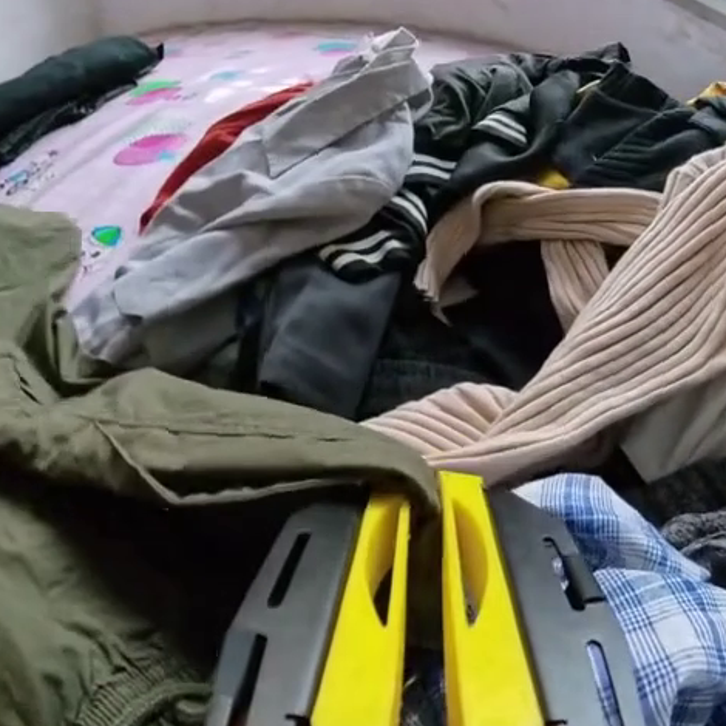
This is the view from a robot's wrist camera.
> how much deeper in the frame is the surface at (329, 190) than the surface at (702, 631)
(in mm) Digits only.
284
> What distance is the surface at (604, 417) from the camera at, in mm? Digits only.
230
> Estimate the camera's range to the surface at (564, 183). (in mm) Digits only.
414
